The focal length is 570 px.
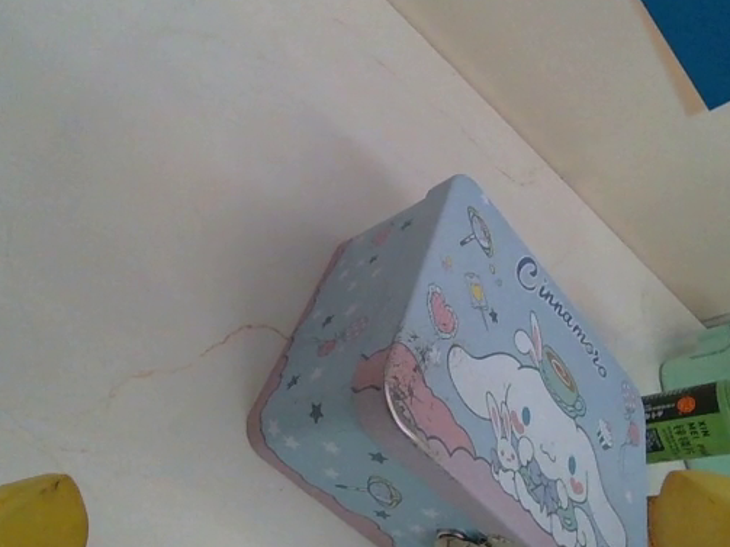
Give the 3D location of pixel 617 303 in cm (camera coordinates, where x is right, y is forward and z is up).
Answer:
(24.6, 55.5, -3.0)

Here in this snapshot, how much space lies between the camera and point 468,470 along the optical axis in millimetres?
181

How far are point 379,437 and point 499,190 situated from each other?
1.035 ft

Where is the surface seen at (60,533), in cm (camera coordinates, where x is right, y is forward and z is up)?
(-4.7, 8.6, -4.0)

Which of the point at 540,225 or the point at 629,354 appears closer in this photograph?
the point at 540,225

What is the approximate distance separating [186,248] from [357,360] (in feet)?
0.284

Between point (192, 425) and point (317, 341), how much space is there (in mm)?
56

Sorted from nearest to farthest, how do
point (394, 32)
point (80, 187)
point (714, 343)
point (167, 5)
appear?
1. point (80, 187)
2. point (167, 5)
3. point (394, 32)
4. point (714, 343)

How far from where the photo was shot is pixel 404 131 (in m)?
0.377

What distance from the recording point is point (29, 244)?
0.183 m

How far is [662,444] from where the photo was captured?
1.336ft

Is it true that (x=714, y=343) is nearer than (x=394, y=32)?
No

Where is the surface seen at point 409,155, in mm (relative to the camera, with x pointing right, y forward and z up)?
(29, 371, 76)

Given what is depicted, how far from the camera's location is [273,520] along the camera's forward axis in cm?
21.1

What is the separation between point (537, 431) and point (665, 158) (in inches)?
17.64

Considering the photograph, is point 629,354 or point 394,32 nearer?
point 394,32

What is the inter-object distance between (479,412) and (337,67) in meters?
0.234

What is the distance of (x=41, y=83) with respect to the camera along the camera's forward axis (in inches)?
8.10

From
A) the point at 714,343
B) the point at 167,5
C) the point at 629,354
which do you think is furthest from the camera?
the point at 714,343

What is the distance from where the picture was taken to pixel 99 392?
0.182 m

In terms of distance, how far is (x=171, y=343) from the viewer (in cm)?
20.7

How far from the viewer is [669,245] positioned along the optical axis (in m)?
0.675
